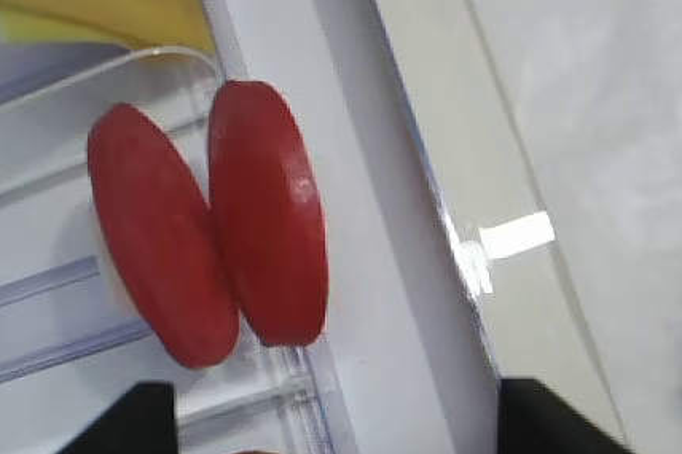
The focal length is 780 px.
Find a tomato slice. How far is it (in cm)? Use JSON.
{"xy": [147, 196], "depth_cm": 22.9}
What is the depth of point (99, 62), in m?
0.310
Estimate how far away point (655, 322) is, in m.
0.250
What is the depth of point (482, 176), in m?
0.269
